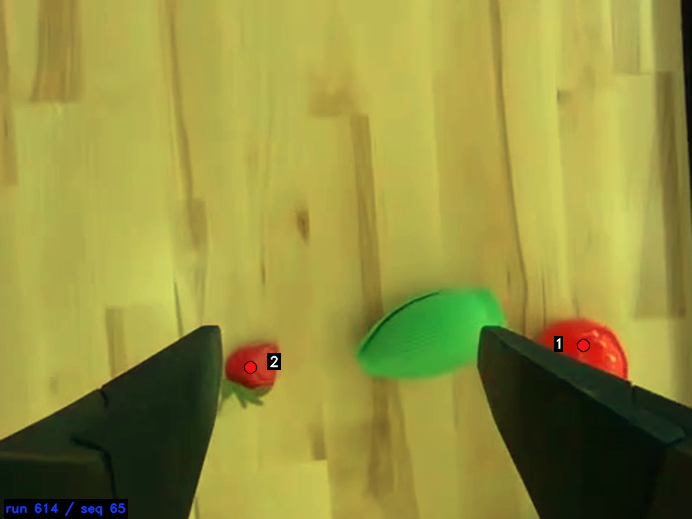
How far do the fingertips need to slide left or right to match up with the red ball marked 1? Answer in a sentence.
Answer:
Measured sideways from the fingers, the position of the red ball marked 1 is 15.3 cm right.
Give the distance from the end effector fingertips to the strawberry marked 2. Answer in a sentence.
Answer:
The Euclidean distance from the gripper fingertips to the strawberry marked 2 is 18.3 cm.
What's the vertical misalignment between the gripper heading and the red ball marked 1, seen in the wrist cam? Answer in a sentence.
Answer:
To bring the jaws onto the red ball marked 1 vertically in the wrist view, the gripper should travel 9.5 cm down.
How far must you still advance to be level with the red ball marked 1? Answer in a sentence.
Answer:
For the fingertips to be even with the red ball marked 1, the arm must advance 16.3 cm.
